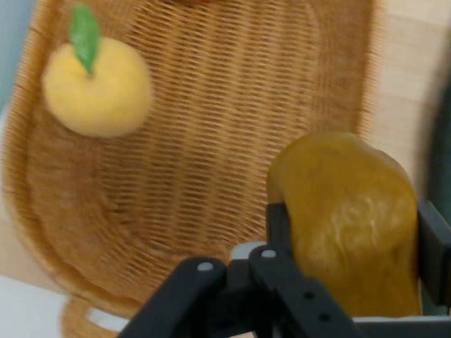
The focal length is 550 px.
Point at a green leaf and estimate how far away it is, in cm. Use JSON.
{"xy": [84, 26], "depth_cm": 41.2}
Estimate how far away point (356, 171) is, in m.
0.180
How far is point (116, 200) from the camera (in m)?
0.455
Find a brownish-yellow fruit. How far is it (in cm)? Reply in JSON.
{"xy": [348, 196], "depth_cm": 17.1}
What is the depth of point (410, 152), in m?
0.458
